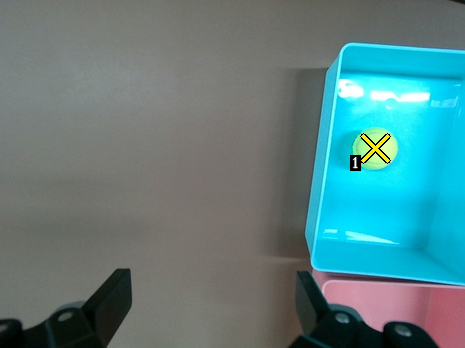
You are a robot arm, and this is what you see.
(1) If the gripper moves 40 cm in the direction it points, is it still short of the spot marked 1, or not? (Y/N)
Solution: N
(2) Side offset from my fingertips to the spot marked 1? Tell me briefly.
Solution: 22.4 cm to the right, approximately.
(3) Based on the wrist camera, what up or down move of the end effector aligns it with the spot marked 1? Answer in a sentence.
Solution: The spot marked 1 is 6.9 cm up.
